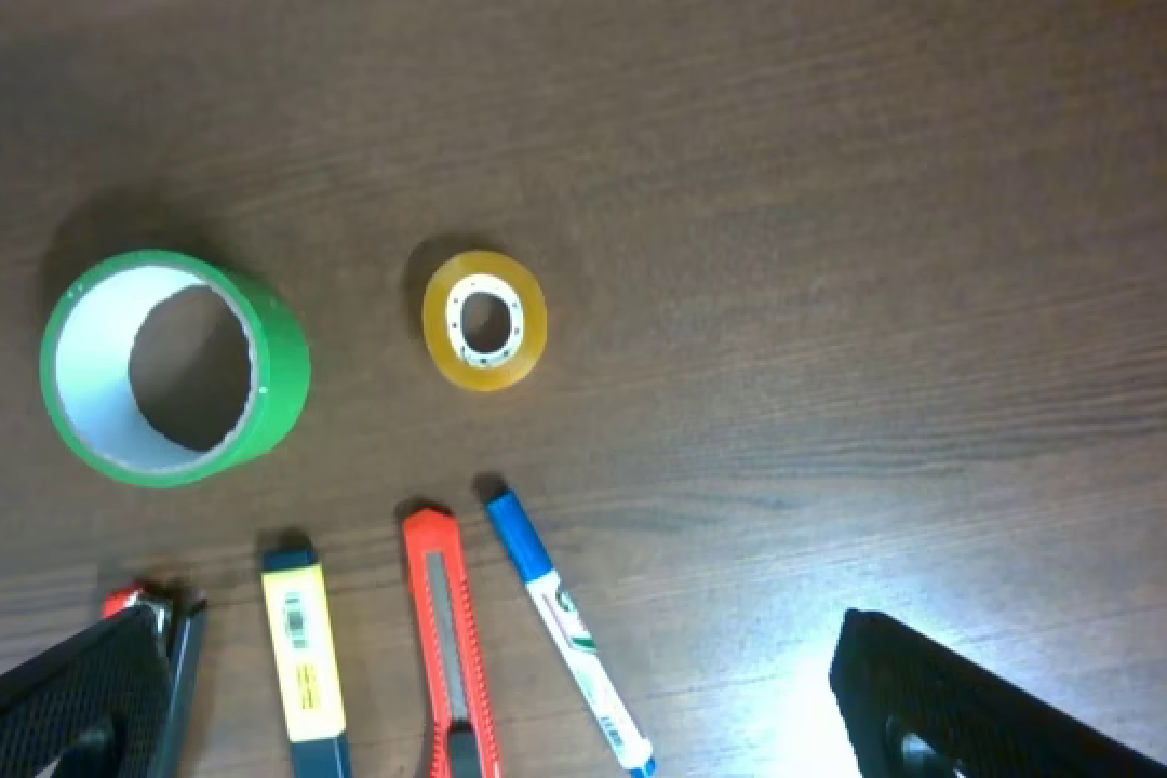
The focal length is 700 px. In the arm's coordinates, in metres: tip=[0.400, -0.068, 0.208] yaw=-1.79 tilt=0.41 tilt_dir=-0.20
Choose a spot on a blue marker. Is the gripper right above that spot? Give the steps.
Blue marker: pixel (515, 528)
Where the gripper would land: (513, 459)
Offset right in the image ≈ 0.001 m
Offset up in the image ≈ -0.028 m
Image right, in the arm's axes = (cos(yaw), sin(yaw)) = (cos(-1.79), sin(-1.79)) = (-0.217, -0.976)
Image up, in the arm's axes = (-sin(yaw), cos(yaw)) = (0.976, -0.217)
Move = offset right × image right + offset up × image up = 0.001 × (-0.217, -0.976) + (-0.028) × (0.976, -0.217) = (-0.028, 0.005) m
New position = tip + move = (0.400, -0.068) + (-0.028, 0.005) = (0.372, -0.063) m
Distance to move = √((-0.028)² + 0.005²) = 0.028 m
Lined up (within 0.02 m)? 0.028 ≥ 0.02, so no
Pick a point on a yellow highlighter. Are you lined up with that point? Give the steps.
Yellow highlighter: pixel (292, 582)
Where the gripper would land: (513, 459)
Offset right in the image ≈ -0.095 m
Offset up in the image ≈ -0.053 m
Image right, in the arm's axes = (cos(yaw), sin(yaw)) = (cos(-1.79), sin(-1.79)) = (-0.217, -0.976)
Image up, in the arm's axes = (-sin(yaw), cos(yaw)) = (0.976, -0.217)
Move = offset right × image right + offset up × image up = -0.095 × (-0.217, -0.976) + (-0.053) × (0.976, -0.217) = (-0.031, 0.104) m
New position = tip + move = (0.400, -0.068) + (-0.031, 0.104) = (0.369, 0.036) m
Distance to move = √((-0.031)² + 0.104²) = 0.109 m
Lined up (within 0.02 m)? 0.109 ≥ 0.02, so no
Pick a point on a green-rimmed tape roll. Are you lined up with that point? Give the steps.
Green-rimmed tape roll: pixel (111, 299)
Where the gripper would land: (513, 459)
Offset right in the image ≈ -0.159 m
Offset up in the image ≈ 0.066 m
Image right, in the arm's axes = (cos(yaw), sin(yaw)) = (cos(-1.79), sin(-1.79)) = (-0.217, -0.976)
Image up, in the arm's axes = (-sin(yaw), cos(yaw)) = (0.976, -0.217)
Move = offset right × image right + offset up × image up = -0.159 × (-0.217, -0.976) + 0.066 × (0.976, -0.217) = (0.099, 0.141) m
New position = tip + move = (0.400, -0.068) + (0.099, 0.141) = (0.499, 0.073) m
Distance to move = √(0.099² + 0.141²) = 0.172 m
Lined up (within 0.02 m)? 0.172 ≥ 0.02, so no
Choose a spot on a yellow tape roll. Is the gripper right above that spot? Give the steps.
Yellow tape roll: pixel (480, 271)
Where the gripper would land: (513, 459)
Offset right in the image ≈ -0.013 m
Offset up in the image ≈ 0.079 m
Image right, in the arm's axes = (cos(yaw), sin(yaw)) = (cos(-1.79), sin(-1.79)) = (-0.217, -0.976)
Image up, in the arm's axes = (-sin(yaw), cos(yaw)) = (0.976, -0.217)
Move = offset right × image right + offset up × image up = -0.013 × (-0.217, -0.976) + 0.079 × (0.976, -0.217) = (0.080, -0.004) m
New position = tip + move = (0.400, -0.068) + (0.080, -0.004) = (0.480, -0.072) m
Distance to move = √(0.080² + (-0.004)²) = 0.080 m
Lined up (within 0.02 m)? 0.080 ≥ 0.02, so no
